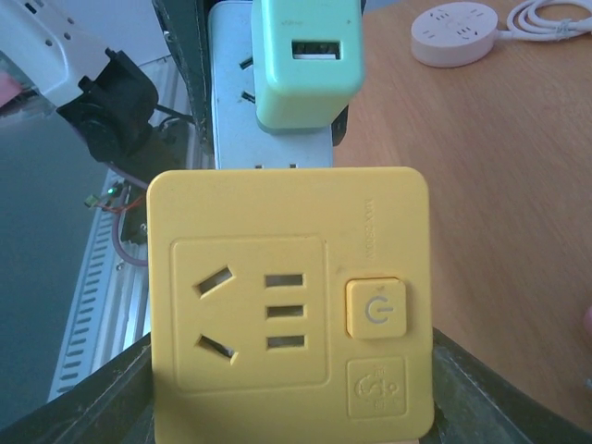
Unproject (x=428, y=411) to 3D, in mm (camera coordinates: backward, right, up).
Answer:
(-77, 29, -41)

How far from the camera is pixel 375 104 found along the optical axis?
449mm

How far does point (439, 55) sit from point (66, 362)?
53.2 cm

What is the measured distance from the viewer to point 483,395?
0.203 ft

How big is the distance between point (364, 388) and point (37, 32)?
37.3 centimetres

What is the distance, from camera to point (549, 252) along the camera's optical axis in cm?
29.1

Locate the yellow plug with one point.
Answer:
(290, 305)

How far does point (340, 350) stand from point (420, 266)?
2.4cm

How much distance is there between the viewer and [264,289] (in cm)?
7.4

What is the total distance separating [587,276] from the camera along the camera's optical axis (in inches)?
10.78

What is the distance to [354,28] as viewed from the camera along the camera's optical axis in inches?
3.53

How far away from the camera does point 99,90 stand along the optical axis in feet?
1.115

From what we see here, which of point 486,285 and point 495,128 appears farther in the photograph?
point 495,128

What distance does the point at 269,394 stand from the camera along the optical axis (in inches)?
2.88

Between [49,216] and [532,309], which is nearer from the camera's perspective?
[532,309]

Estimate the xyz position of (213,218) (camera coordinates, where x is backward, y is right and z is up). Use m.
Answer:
(-0.073, -0.016, 0.000)

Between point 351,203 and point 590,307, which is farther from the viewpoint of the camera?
point 590,307

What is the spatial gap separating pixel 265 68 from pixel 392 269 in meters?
0.058
